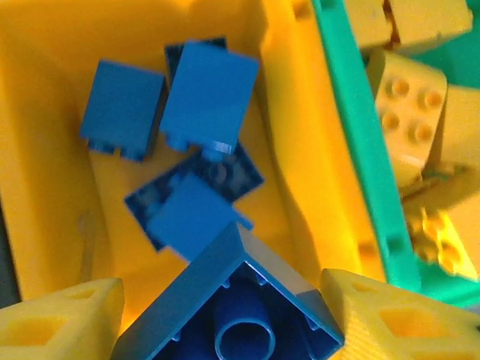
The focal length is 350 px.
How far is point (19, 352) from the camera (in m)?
0.057
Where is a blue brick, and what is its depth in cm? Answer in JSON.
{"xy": [214, 79], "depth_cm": 14.1}
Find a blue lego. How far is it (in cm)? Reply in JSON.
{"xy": [238, 312], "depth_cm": 7.7}
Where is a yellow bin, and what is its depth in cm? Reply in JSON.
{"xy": [39, 28], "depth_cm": 13.4}
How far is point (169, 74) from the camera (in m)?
0.175
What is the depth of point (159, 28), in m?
0.156
